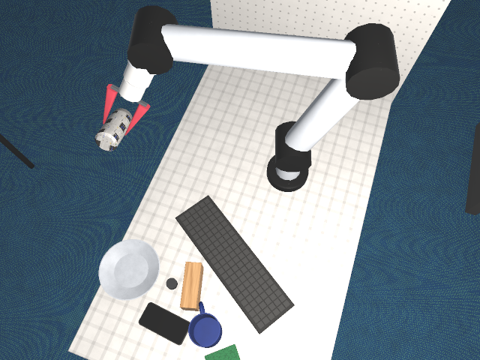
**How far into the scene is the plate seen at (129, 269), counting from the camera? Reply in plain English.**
The depth is 1189 mm.

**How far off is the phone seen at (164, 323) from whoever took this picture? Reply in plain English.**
It's roughly 1120 mm from the lens.

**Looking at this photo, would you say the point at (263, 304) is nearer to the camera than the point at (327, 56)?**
no

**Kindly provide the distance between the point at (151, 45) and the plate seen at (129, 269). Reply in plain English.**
671 mm

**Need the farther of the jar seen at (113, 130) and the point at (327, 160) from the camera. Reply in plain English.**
I'd go with the point at (327, 160).

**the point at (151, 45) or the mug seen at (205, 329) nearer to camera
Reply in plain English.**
The point at (151, 45), by the look of it.

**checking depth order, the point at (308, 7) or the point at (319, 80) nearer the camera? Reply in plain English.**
The point at (308, 7), it seems.

